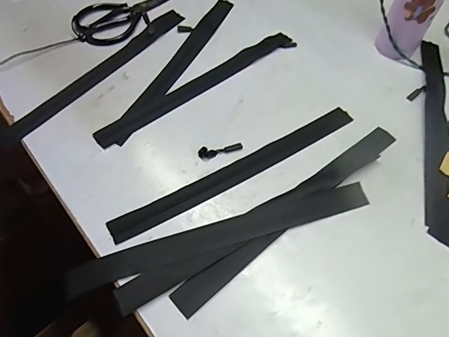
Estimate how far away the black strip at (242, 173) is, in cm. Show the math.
Edge pixels: (110, 234), (348, 116)
Physical span ≈ 34.1 cm
Span in the image = √((348 − 110)² + (234 − 116)²) = 266 px
Focal length ≈ 350 px
Distance from the camera = focal length × physical span / span in the image = 350 × 34.1 / 266 = 44.9 cm
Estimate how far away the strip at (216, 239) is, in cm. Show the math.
Edge pixels: (65, 284), (361, 191)
Physical span ≈ 35.4 cm
Span in the image = √((361 − 65)² + (284 − 191)²) = 310 px
Distance from the camera = focal length × physical span / span in the image = 350 × 35.4 / 310 = 40.0 cm
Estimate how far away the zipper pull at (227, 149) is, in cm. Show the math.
Edge pixels: (197, 153), (243, 148)
Physical span ≈ 6.0 cm
Span in the image = √((243 − 197)² + (153 − 148)²) = 46 px
Distance from the camera = focal length × physical span / span in the image = 350 × 6.0 / 46 = 45.7 cm
